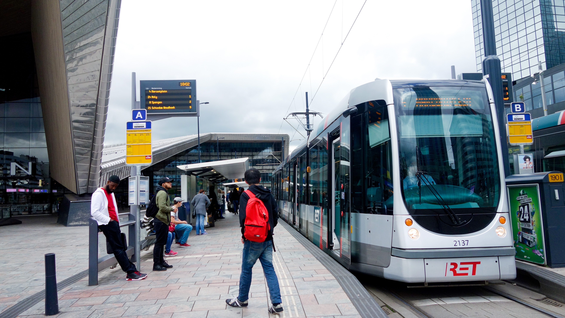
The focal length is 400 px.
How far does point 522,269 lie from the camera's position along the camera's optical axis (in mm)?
5793

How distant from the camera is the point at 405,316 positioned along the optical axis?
4531 millimetres

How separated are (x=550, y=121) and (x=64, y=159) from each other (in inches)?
878

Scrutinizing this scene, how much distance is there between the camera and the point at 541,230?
6.12m

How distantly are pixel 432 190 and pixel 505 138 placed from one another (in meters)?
3.25

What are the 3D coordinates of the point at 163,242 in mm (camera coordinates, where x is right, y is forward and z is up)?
(-2105, 6996, -1479)

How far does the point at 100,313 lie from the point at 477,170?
5035mm

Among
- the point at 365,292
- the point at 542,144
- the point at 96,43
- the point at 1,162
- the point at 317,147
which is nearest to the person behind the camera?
the point at 365,292

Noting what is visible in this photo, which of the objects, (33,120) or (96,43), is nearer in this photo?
(96,43)

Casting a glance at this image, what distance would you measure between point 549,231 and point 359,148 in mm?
3131

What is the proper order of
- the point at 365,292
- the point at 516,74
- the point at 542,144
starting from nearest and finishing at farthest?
the point at 365,292
the point at 542,144
the point at 516,74

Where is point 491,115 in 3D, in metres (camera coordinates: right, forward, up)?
(2.96, 5.60, 0.62)

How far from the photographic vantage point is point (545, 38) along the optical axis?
45.6 metres

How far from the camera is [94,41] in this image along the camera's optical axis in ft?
56.8

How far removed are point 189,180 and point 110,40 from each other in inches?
297

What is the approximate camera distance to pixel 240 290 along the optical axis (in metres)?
4.54

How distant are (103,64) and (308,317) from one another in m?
17.1

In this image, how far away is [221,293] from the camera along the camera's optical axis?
5273mm

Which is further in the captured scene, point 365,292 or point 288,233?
point 288,233

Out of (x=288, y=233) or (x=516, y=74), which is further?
(x=516, y=74)

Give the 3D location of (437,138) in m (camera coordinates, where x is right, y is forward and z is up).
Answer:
(2.10, 5.37, 0.27)

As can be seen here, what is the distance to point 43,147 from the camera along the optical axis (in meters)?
28.8

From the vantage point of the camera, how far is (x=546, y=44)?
4547 centimetres
